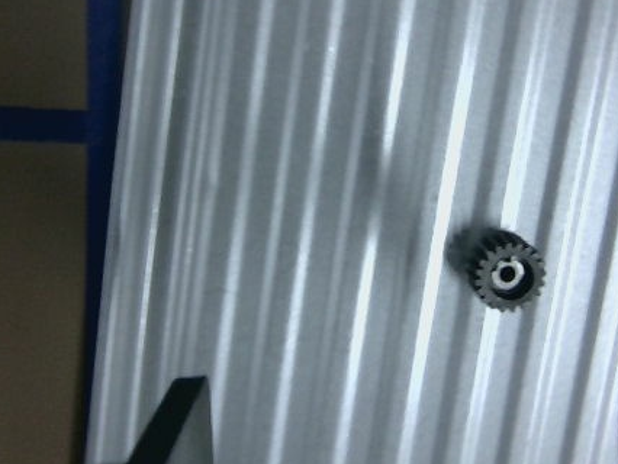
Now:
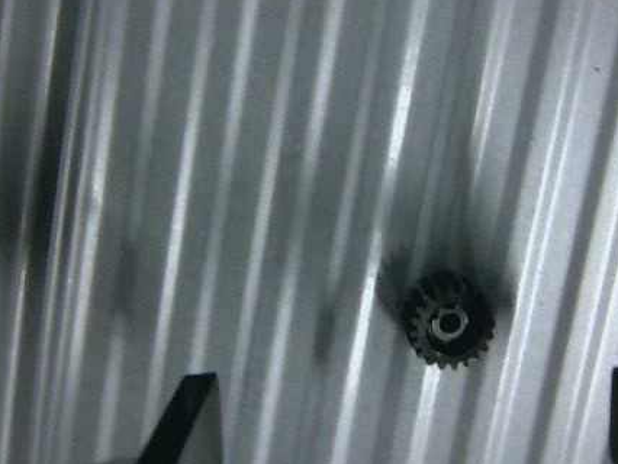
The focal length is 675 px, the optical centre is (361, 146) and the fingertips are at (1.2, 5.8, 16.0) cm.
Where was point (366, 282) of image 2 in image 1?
[435, 242]
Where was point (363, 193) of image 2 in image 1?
[431, 168]
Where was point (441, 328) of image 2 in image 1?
[501, 278]
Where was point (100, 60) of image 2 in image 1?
[214, 65]
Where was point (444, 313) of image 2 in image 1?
[503, 266]
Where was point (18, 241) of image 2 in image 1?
[149, 217]
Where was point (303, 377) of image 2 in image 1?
[384, 325]
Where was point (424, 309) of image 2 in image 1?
[487, 262]
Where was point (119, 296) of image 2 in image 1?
[231, 261]
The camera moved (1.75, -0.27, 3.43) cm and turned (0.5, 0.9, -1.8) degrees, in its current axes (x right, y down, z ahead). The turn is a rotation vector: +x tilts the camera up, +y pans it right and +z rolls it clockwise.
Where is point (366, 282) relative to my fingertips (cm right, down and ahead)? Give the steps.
Same point in image 1: (435, 242)
Lens distortion: small
Corrected for the turn = (435, 242) rotated by (-0.5, -0.9, 1.8) degrees = (421, 250)
Shift in x = 421 - 366 = 55 px
Pixels from centre = 421 - 361 = 60 px
Depth = (focal length · move right - pixels from centre · move ahead) / shift = (675 · 1.75 - 60 · 3.43) / 55 = (1181.25 - 205.8) / 55 = 975.45 / 55 = 17.7 cm
Right of the camera = (x - centre x) · depth / focal length = (366 - 361) · 17.7 / 675 = 0.1 cm
Down from the camera = (y - centre y) · depth / focal length = (282 - 146) · 17.7 / 675 = 3.6 cm
Offset = (right, down, depth) - fingertips = (0.1, 3.6, 17.7) - (1.2, 5.8, 16.0) = (-1.1, -2.2, 1.7) cm
Is that point where the fingertips would close? no
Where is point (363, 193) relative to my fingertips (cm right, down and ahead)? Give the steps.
Same point in image 1: (431, 168)
Lens distortion: small
Corrected for the turn = (431, 168) rotated by (-0.5, -0.9, 1.8) degrees = (420, 176)
Shift in x = 420 - 363 = 57 px
Pixels from centre = 420 - 361 = 59 px
Depth = (focal length · move right - pixels from centre · move ahead) / shift = (675 · 1.75 - 59 · 3.43) / 57 = (1181.25 - 202.37) / 57 = 978.88 / 57 = 17.2 cm
Right of the camera = (x - centre x) · depth / focal length = (363 - 361) · 17.2 / 675 = 0.1 cm
Down from the camera = (y - centre y) · depth / focal length = (193 - 146) · 17.2 / 675 = 1.2 cm
Offset = (right, down, depth) - fingertips = (0.1, 1.2, 17.2) - (1.2, 5.8, 16.0) = (-1.1, -4.6, 1.2) cm
Is that point where the fingertips would close? no
